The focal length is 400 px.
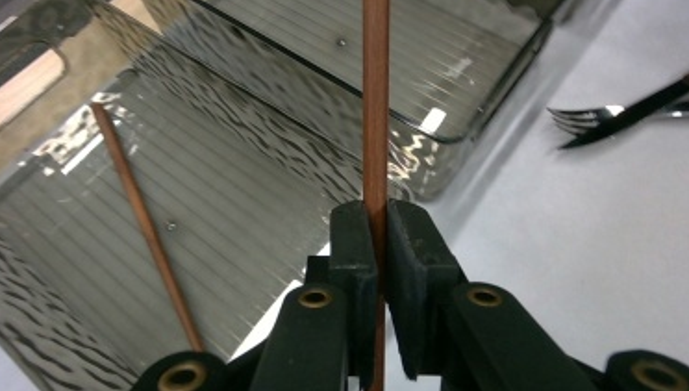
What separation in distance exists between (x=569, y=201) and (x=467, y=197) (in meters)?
0.063

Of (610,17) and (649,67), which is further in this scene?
(610,17)

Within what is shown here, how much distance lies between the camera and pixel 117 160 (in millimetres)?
280

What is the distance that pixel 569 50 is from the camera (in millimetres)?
298

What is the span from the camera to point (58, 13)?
0.844 feet

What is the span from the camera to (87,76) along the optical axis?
295 millimetres

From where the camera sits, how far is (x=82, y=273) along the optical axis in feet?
0.821

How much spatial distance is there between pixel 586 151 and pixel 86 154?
34.5cm

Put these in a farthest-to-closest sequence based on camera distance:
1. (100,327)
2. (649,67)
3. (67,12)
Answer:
(649,67)
(67,12)
(100,327)

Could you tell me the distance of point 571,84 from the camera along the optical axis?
11.29 inches

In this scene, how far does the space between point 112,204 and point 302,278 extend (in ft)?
0.464

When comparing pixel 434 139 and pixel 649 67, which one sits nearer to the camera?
pixel 434 139

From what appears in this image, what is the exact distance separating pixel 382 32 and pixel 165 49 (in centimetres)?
19.3

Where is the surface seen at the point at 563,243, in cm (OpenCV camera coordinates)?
(13.2, 2.9, 24.0)

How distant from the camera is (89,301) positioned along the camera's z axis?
24.3 cm

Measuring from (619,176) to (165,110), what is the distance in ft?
1.031

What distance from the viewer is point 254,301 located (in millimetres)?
235

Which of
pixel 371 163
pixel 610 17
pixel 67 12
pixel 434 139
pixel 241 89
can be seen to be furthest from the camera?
pixel 610 17

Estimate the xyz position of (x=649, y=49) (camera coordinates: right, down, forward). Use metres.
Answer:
(0.222, -0.107, 0.294)

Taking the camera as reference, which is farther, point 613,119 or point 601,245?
point 613,119

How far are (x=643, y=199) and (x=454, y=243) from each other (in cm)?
12.1

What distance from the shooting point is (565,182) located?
0.256 meters

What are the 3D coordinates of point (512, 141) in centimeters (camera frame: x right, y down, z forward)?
(11.2, -3.6, 27.1)
